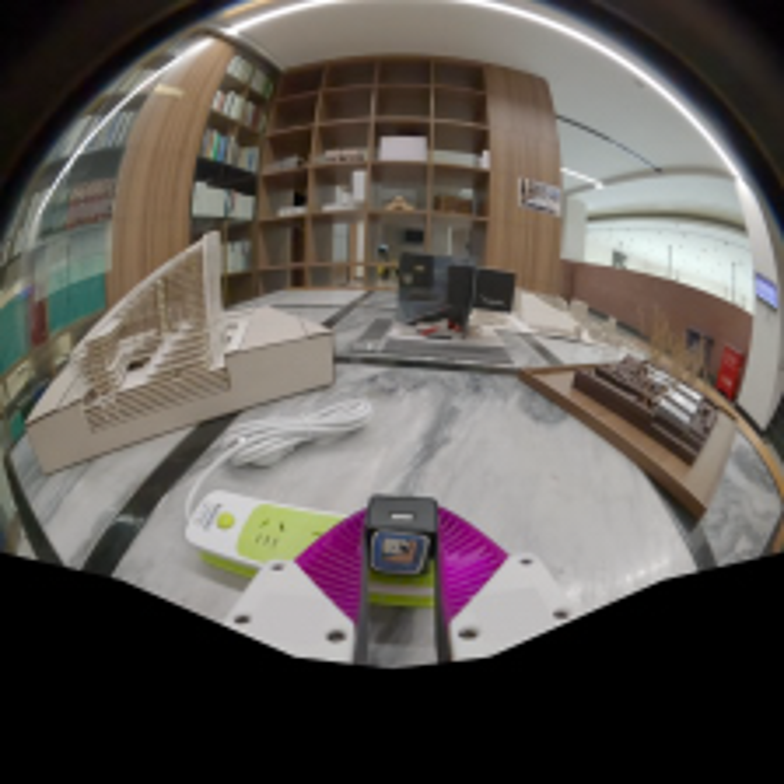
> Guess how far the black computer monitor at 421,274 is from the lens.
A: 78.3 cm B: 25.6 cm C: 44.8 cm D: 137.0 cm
A: 78.3 cm
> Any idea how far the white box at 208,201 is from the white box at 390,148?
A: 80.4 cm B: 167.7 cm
B: 167.7 cm
